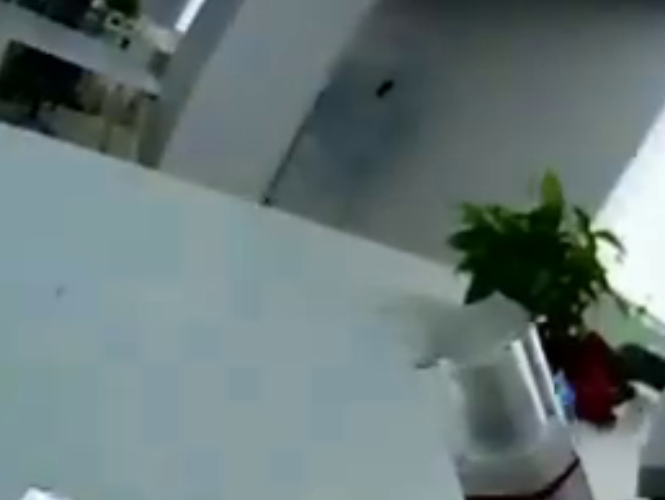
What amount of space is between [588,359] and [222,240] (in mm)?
738

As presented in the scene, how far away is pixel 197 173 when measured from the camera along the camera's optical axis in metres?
2.941

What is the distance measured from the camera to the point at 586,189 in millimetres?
2316

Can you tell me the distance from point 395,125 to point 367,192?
0.432m

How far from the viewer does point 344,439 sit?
0.563m

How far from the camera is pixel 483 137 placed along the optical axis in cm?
276.5

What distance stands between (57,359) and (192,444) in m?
0.152

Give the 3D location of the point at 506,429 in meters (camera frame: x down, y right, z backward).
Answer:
(0.045, 0.042, -0.127)

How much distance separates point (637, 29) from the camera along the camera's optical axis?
227.7 centimetres

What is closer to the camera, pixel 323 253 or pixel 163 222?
pixel 163 222

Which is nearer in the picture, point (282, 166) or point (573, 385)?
point (573, 385)

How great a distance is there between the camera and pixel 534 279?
93.9 cm

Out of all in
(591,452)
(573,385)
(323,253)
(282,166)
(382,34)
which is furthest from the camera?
(282,166)

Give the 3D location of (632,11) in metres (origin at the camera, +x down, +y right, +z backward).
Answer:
(-1.285, 1.432, -2.315)

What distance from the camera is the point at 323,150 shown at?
359.6cm

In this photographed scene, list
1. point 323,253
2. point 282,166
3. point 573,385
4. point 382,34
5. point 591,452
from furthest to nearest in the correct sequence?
1. point 282,166
2. point 382,34
3. point 323,253
4. point 573,385
5. point 591,452

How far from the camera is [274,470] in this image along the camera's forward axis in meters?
0.464

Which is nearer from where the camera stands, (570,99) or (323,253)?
(323,253)

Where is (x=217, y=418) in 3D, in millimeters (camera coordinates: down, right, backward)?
(154, -117, -501)

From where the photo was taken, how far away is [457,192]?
9.228ft

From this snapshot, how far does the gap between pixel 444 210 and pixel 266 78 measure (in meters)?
1.206

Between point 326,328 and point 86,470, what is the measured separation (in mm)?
505

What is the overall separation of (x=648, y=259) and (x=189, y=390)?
2.141 meters
